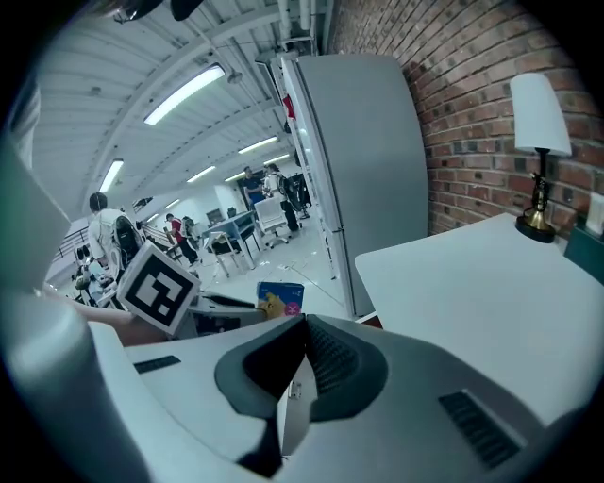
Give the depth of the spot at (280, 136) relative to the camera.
about 275.9 in
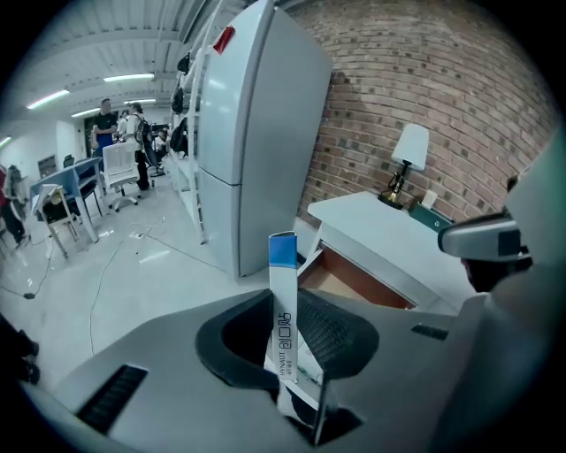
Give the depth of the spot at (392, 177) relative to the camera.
about 42.3 in
